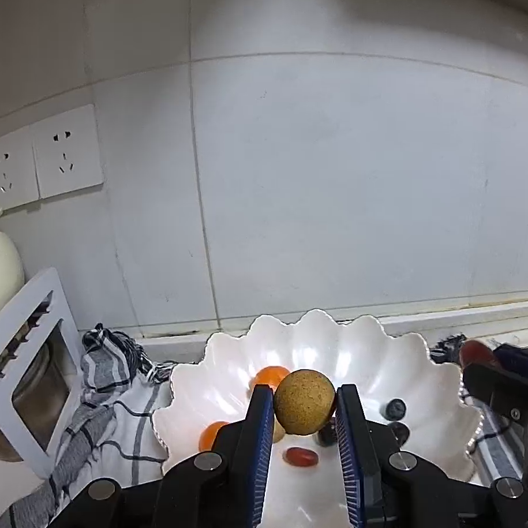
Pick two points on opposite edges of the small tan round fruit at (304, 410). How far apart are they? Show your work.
Real size ≈ 2.2 cm
Edge pixels: (304, 369), (304, 434)
Size in the image = 434 − 369 = 65 px
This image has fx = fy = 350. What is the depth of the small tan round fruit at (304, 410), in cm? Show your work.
Depth = focal length × real size ÷ size in the image = 350 × 2.2 ÷ 65 = 11.8 cm
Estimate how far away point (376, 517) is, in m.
0.066
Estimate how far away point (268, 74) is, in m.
0.293
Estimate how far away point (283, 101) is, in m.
0.309
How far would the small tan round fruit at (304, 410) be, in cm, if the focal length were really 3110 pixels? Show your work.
Depth = focal length × real size ÷ size in the image = 3110 × 2.2 ÷ 65 = 105.3 cm
